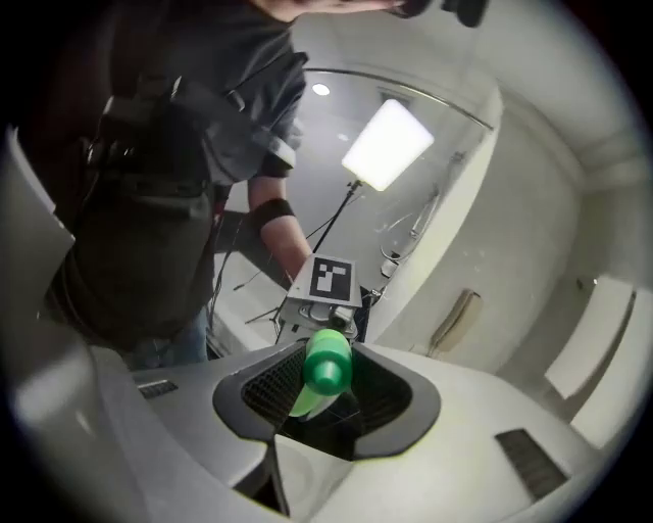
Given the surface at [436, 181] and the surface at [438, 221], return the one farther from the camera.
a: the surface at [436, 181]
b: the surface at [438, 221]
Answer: a
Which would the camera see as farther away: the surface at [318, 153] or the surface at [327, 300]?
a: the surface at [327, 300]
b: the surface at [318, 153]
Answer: b
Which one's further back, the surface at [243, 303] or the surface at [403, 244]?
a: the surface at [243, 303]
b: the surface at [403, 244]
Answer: a
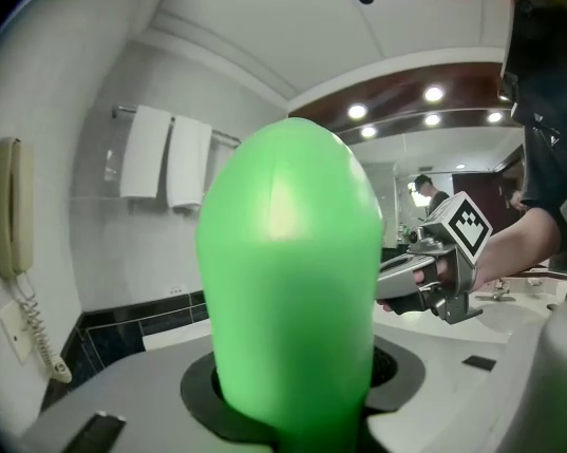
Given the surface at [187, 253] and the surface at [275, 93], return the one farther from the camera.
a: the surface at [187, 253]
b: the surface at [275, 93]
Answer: b
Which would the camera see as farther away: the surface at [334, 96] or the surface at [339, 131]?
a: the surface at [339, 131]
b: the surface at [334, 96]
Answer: a
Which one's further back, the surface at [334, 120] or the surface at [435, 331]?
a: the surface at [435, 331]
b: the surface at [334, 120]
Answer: b
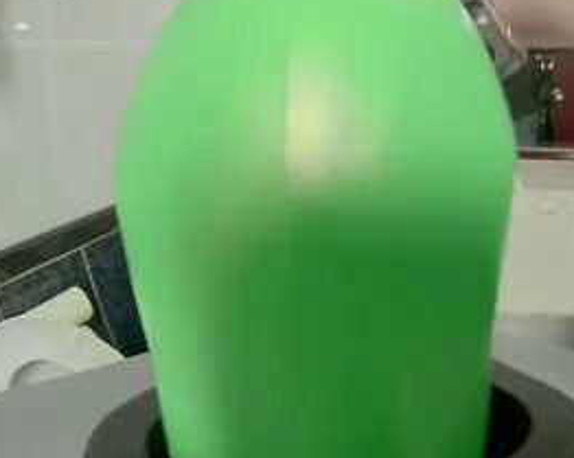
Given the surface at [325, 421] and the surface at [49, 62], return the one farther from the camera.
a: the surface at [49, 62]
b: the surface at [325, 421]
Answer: a
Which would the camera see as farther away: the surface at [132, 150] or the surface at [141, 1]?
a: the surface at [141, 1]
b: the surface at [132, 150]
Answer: a
